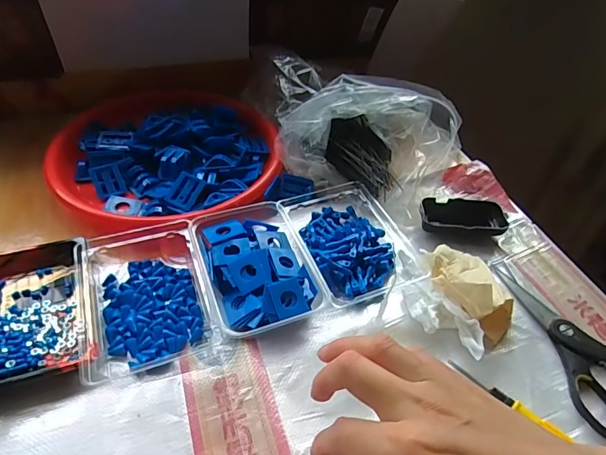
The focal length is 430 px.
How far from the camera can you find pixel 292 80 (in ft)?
2.020

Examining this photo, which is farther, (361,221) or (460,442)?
(361,221)

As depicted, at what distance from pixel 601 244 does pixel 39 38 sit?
164.2cm

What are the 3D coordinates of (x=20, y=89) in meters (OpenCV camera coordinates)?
(-0.429, -0.211, 0.679)

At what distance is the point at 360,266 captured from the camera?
1.594 ft

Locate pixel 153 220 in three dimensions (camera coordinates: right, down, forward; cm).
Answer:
(-17.7, -0.8, 51.9)

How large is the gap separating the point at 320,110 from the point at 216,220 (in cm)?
21.9

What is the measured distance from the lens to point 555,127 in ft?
4.087

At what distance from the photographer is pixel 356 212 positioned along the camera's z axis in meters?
0.566

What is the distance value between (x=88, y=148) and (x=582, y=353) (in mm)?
656

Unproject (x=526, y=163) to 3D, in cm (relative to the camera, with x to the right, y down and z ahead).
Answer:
(74.2, -21.2, 138.1)

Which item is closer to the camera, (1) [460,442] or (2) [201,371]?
(1) [460,442]

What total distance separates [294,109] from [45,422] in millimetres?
455

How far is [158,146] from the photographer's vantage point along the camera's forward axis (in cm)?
59.8

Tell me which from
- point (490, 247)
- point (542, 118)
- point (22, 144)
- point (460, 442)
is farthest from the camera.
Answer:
point (542, 118)

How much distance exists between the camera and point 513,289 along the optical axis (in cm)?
48.6

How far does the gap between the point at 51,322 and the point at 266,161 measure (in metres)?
0.333

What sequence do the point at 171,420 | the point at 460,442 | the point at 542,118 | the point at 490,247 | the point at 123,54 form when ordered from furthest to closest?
the point at 542,118
the point at 123,54
the point at 490,247
the point at 171,420
the point at 460,442

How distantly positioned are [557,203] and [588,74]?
18.20 inches

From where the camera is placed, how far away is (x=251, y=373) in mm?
406

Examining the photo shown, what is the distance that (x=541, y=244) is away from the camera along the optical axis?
54.1 cm

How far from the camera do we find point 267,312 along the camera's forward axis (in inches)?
16.67

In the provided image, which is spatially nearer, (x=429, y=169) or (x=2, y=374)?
(x=2, y=374)
